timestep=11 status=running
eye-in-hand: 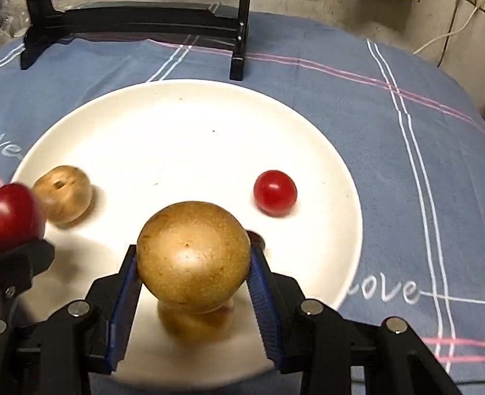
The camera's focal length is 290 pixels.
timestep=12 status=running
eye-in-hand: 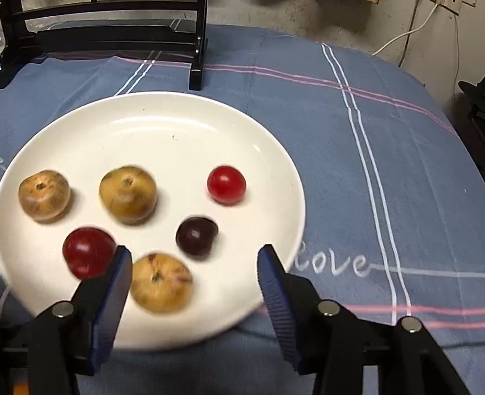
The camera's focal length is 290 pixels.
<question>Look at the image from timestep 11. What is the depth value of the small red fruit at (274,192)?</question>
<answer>Maybe 0.203 metres.</answer>
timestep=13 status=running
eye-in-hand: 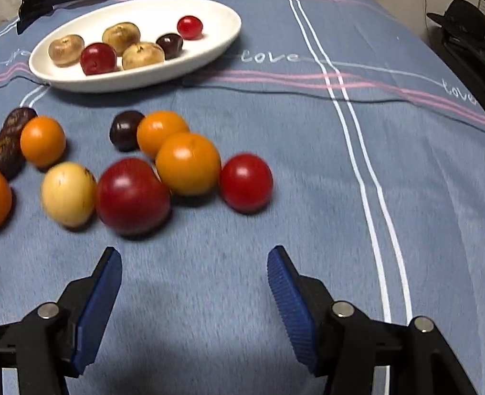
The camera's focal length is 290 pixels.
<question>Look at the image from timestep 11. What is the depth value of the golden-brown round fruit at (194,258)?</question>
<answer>Maybe 0.099 metres.</answer>
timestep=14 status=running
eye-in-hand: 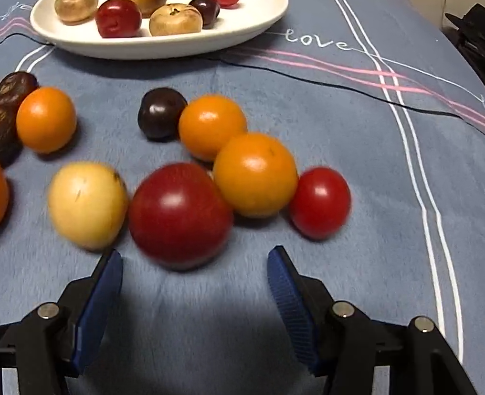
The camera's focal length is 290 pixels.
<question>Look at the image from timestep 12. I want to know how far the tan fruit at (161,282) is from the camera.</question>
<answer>About 0.166 metres from the camera.</answer>
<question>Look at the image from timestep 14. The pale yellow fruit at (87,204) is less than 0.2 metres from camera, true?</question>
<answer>yep</answer>
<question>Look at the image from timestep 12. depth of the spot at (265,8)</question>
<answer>0.884 metres or so.</answer>
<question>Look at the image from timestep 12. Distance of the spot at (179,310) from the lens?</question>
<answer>I'd estimate 0.180 metres.</answer>
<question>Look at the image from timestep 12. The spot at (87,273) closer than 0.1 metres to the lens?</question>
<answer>nope</answer>
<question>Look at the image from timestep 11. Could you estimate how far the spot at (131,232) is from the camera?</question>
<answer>0.196 metres.</answer>
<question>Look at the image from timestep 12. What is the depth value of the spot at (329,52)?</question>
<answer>About 0.487 metres from the camera.</answer>
